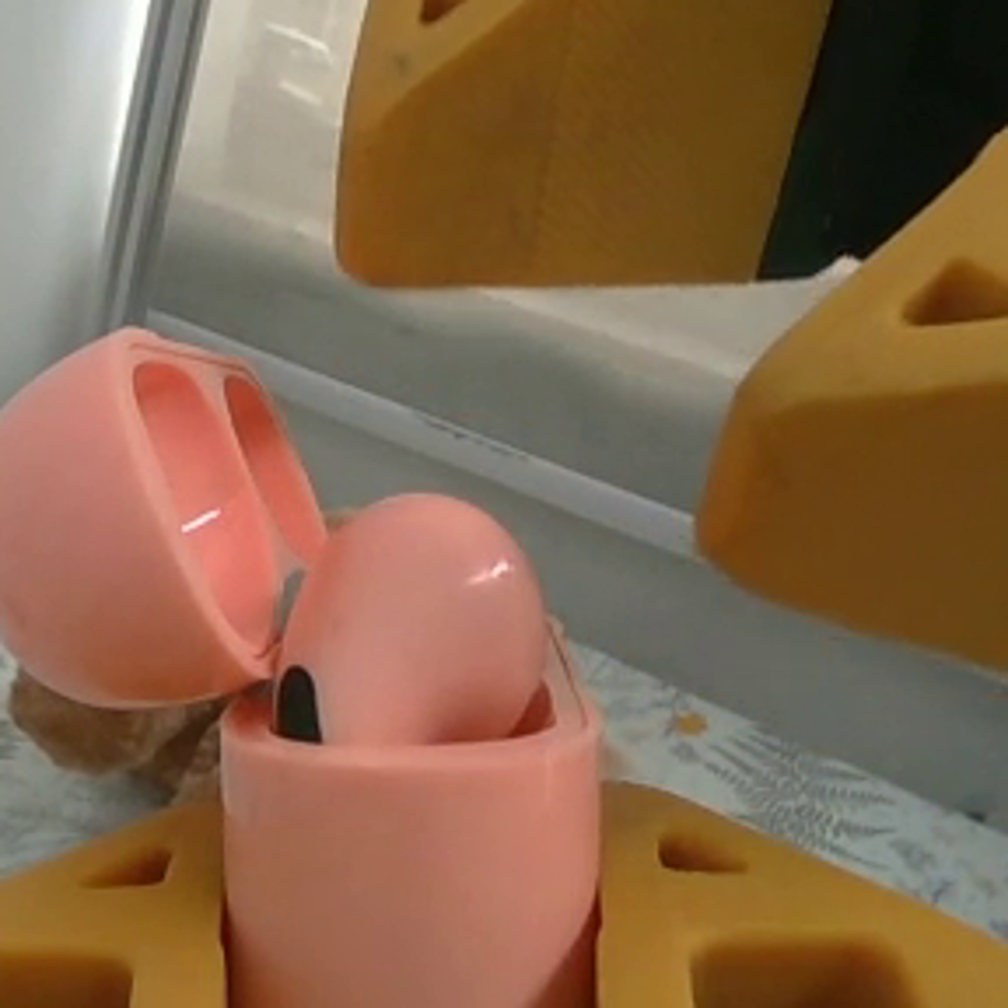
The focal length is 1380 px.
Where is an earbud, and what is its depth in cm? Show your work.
Position in the image: (418, 617)
Edges: (288, 619), (544, 619)
Apparent span = 544 − 288 = 256 px
Real span ≈ 1.4 cm
Distance = focal length × real span / apparent span = 1380 × 1.4 / 256 = 7.5 cm
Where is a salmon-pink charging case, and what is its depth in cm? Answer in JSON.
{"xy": [411, 880], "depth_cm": 6.7}
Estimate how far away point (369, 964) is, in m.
0.067
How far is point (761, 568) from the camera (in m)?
0.081
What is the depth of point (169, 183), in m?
1.005
